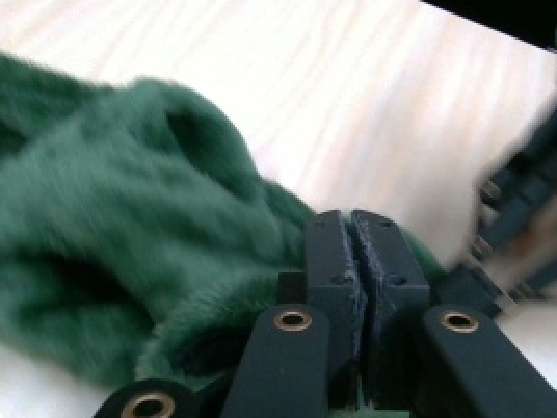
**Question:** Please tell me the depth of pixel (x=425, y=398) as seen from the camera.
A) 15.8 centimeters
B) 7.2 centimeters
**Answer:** B) 7.2 centimeters

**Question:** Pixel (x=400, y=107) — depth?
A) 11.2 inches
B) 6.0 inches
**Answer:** A) 11.2 inches

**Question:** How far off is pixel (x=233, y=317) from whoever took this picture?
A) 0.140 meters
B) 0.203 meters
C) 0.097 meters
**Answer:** A) 0.140 meters

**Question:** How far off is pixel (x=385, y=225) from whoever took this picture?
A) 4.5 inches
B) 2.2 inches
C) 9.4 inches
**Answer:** A) 4.5 inches

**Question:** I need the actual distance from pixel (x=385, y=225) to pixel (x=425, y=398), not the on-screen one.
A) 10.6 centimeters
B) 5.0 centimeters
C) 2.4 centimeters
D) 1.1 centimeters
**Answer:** B) 5.0 centimeters

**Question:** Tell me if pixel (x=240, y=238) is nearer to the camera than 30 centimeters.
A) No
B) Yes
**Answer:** B) Yes

